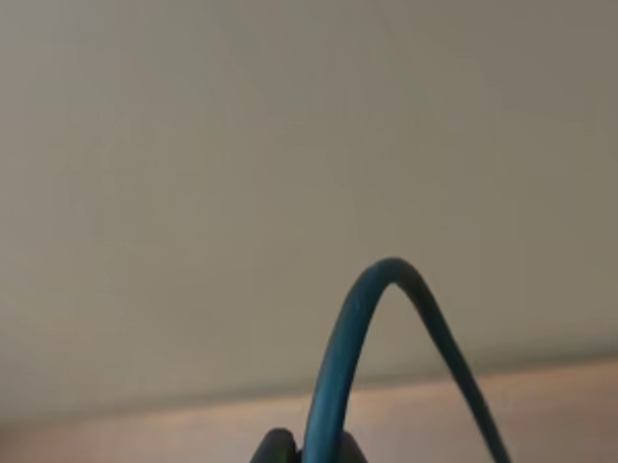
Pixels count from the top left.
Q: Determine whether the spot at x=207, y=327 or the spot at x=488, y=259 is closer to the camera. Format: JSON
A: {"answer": "spot at x=488, y=259"}
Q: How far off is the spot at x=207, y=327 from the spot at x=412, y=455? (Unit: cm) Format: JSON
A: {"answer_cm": 23.8}
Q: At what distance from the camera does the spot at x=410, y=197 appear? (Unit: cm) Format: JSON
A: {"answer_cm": 52.9}
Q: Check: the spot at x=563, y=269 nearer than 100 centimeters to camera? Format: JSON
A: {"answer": true}
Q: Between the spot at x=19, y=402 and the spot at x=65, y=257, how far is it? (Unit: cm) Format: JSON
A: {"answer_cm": 32.9}
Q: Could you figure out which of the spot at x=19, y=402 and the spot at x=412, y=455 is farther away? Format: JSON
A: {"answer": "spot at x=19, y=402"}
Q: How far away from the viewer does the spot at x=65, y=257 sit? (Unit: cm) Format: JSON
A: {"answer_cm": 65.2}
